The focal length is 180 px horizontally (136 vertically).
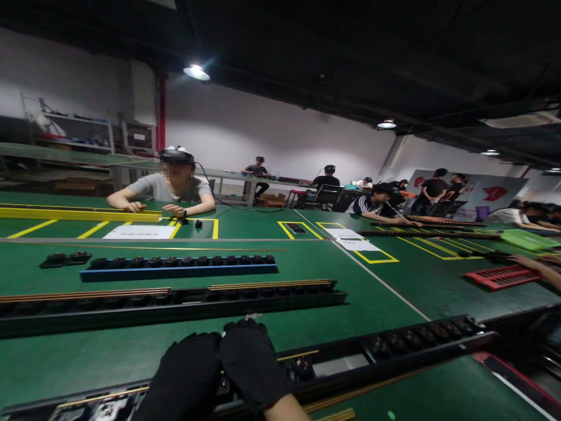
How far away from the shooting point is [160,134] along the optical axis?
18.215 ft

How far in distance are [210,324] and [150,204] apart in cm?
127.6

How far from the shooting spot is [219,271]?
0.588m

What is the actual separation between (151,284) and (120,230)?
46.8cm

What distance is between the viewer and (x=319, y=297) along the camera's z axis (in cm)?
50.5

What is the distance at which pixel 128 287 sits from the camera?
49.9cm

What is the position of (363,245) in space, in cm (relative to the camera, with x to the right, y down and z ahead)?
(45.7, 25.4, 99.5)

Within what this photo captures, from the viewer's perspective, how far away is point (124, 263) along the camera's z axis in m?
0.521

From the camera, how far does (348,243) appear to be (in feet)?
3.243

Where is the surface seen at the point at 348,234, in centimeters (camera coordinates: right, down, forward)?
(43.3, 19.9, 113.9)

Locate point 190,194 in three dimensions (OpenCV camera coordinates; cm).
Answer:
(-66.2, -16.3, 136.7)

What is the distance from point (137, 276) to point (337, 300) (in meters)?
0.571

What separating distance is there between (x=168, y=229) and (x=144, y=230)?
93 mm

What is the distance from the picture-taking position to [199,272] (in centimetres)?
57.0

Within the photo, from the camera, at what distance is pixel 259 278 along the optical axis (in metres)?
0.602

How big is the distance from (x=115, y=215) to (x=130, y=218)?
0.057 metres

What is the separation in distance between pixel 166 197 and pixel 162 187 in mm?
102

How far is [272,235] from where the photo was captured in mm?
955
